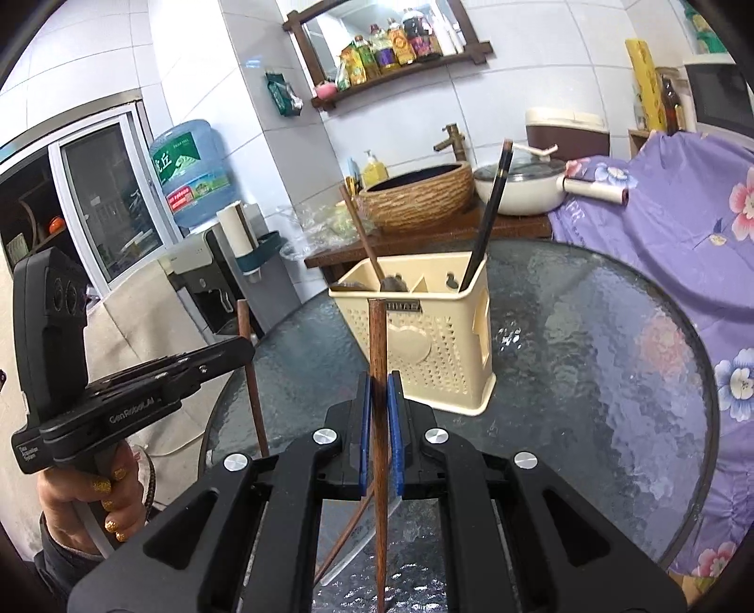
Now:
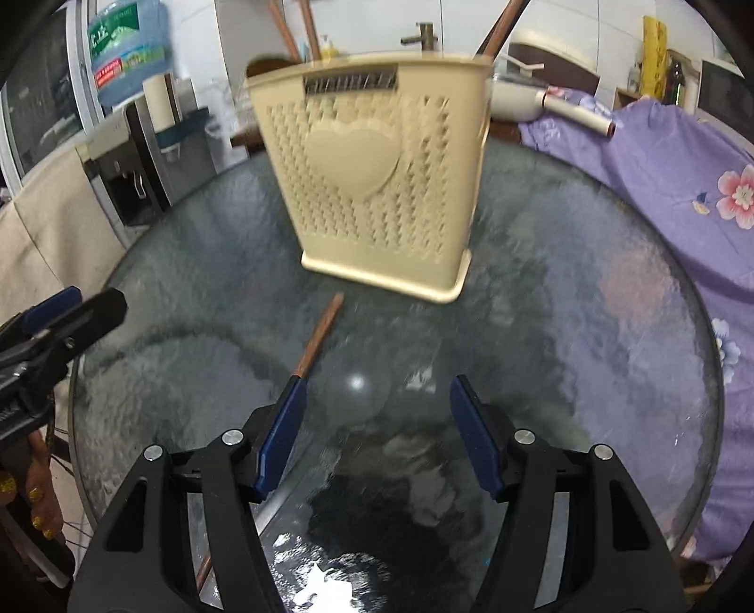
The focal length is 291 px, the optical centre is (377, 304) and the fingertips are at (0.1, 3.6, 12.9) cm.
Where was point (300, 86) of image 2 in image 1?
[367, 303]
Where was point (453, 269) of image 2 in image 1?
[477, 395]
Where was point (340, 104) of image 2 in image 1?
[392, 316]
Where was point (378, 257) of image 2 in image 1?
[430, 391]
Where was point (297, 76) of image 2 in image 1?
[364, 297]
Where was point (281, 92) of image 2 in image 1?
[355, 303]
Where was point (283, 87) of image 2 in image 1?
[357, 301]
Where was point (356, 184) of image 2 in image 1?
[410, 356]
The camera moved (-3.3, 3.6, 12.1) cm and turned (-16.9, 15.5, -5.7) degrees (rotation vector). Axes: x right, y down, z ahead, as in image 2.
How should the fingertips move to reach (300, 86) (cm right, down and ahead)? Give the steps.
Same point in image 1: (367, 303)
Lens distortion: too large to triangulate
Depth by eye ≈ 11.9 cm
Right of the camera ≈ -4.1 cm
Down from the camera ≈ -11.6 cm
Offset = (right, down, depth) - fingertips = (-4.1, -11.6, 11.9) - (0.1, 3.6, 12.9) = (-4.2, -15.2, -1.0) cm
Between the fingers? no
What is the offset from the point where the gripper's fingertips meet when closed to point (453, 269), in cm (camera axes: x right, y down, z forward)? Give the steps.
Same point in image 1: (477, 395)
Lens distortion: too large to triangulate
Depth by eye ≈ 18.4 cm
Right of the camera ≈ 5.0 cm
Down from the camera ≈ -2.3 cm
Offset = (right, down, depth) - fingertips = (5.0, -2.3, 18.4) - (0.1, 3.6, 12.9) = (4.9, -5.9, 5.5) cm
Between the fingers? no
